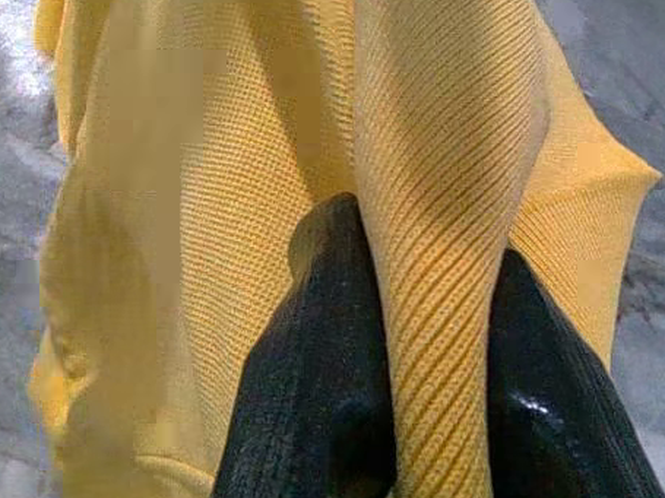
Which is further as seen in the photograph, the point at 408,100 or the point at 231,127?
the point at 231,127

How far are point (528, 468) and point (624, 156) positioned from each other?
89mm

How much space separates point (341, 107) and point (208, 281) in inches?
1.83

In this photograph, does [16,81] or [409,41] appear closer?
[409,41]

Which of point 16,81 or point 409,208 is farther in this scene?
point 16,81

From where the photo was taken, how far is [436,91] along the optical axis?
0.224 ft

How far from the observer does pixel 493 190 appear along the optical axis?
2.56 inches

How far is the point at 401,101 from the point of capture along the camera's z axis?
68 millimetres

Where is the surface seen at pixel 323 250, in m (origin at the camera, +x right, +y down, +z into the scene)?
(-0.001, 0.000, 0.067)

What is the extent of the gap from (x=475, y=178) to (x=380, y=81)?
17mm

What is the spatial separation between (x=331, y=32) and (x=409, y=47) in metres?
0.016

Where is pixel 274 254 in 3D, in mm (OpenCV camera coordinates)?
(-10, 1, 100)

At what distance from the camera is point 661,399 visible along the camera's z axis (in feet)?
3.296

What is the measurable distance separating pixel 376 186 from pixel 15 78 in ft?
2.732

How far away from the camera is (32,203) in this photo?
0.723 metres

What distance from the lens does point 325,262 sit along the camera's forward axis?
66 mm

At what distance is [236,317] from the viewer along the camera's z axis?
0.340 ft

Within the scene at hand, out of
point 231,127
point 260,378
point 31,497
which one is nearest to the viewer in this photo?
point 260,378

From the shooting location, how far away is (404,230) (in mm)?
63

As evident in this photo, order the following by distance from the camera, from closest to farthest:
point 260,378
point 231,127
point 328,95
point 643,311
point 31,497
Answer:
point 260,378, point 328,95, point 231,127, point 31,497, point 643,311

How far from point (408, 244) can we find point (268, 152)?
49 millimetres

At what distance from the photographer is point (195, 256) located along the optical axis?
0.371 feet

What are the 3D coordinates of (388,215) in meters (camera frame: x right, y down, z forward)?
(0.006, -0.004, 0.064)
